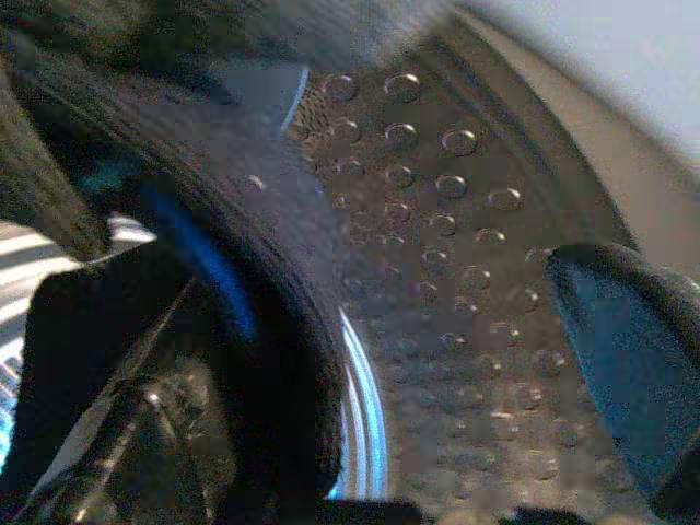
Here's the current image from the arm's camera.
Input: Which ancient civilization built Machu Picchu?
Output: The Inca civilization built Machu Picchu in the 15th century.
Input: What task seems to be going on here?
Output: Dark fabric seems to be being loaded into or taken out of a washing machine or dryer.
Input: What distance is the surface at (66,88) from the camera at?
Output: 5.0 centimetres
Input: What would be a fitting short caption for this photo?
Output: Close-up look inside a laundry drum
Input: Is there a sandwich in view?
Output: No, there isn't one.
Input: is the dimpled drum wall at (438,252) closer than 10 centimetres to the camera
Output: No
